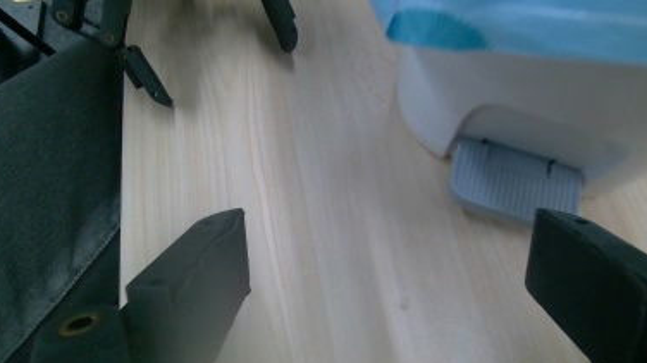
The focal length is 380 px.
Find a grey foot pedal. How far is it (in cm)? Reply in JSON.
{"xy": [508, 183], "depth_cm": 19.9}
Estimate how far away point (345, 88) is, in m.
0.26
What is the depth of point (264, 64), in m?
0.27
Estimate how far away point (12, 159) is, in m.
0.28
